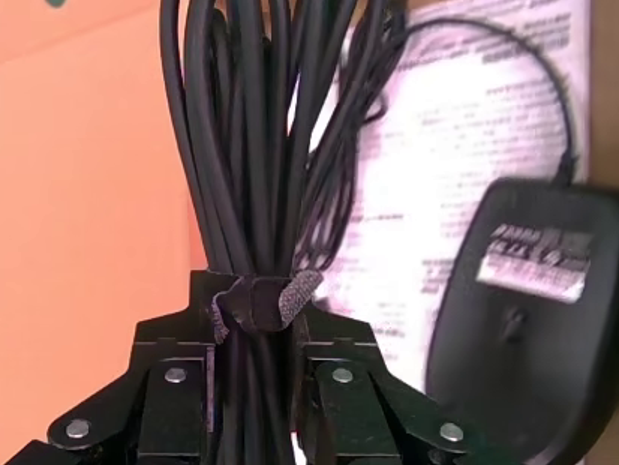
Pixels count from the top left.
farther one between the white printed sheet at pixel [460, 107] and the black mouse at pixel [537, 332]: The white printed sheet.
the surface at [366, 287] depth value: 0.281 meters.
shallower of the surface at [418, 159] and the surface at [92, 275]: The surface at [418, 159].
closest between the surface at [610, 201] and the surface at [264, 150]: The surface at [264, 150].
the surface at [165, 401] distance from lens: 0.109 meters.
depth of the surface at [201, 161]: 0.148 meters.
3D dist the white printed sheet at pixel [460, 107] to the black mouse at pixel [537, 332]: 0.092 meters.
